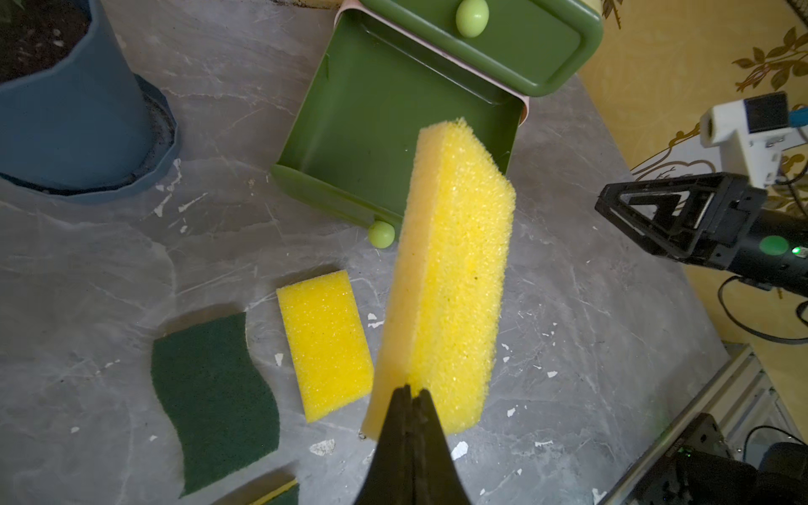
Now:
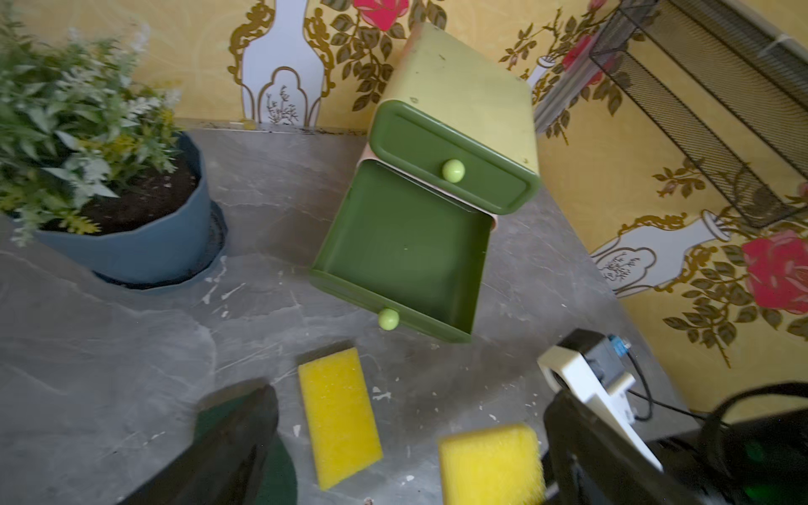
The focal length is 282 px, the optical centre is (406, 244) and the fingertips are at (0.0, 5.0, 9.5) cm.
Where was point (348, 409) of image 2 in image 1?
[337, 337]
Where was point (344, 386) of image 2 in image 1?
[332, 312]
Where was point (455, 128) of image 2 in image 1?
out of view
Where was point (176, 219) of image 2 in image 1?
[59, 81]
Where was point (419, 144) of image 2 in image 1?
out of view
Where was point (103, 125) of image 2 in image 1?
out of view
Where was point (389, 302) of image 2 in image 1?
[381, 209]
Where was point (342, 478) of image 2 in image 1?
[332, 409]
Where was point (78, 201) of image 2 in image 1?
out of view
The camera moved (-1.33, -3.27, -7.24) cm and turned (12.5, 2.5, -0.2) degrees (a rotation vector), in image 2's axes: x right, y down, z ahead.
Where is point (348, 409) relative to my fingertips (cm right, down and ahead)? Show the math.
Same point in image 1: (337, 337)
Lens distortion: small
With the camera's turn undone = (337, 337) rotated by (-12.5, -2.5, 0.2) degrees = (315, 413)
Disparity in x = 315 − 348 = -33 px
Pixels from centre = 315 − 406 = -91 px
Depth = (focal length × move right − pixels from centre × move ahead) ÷ disparity = (282 × (-1.33) − (-91) × (-7.24)) ÷ (-33) = (-375.06 − 658.84) ÷ (-33) = -1033.9 ÷ (-33) = 31.3 cm
Right of the camera ≈ -6.4 cm
Down from the camera ≈ 17.2 cm
From the fingertips = (right, down, depth) − fingertips = (-6.4, 17.2, 31.3) − (0.0, 5.0, 9.5) = (-6.4, 12.2, 21.8) cm
Between the fingers? no
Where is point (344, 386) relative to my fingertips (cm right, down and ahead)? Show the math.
Same point in image 1: (332, 312)
Lens distortion: small
With the camera's turn undone = (332, 312) rotated by (-12.5, -2.5, 0.2) degrees = (312, 383)
Disparity in x = 312 − 344 = -32 px
Pixels from centre = 312 − 406 = -94 px
Depth = (focal length × move right − pixels from centre × move ahead) ÷ disparity = (282 × (-1.33) − (-94) × (-7.24)) ÷ (-32) = (-375.06 − 680.56) ÷ (-32) = -1055.62 ÷ (-32) = 33.0 cm
Right of the camera ≈ -7.3 cm
Down from the camera ≈ 15.6 cm
From the fingertips = (right, down, depth) − fingertips = (-7.3, 15.6, 33.0) − (0.0, 5.0, 9.5) = (-7.3, 10.6, 23.5) cm
Between the fingers? no
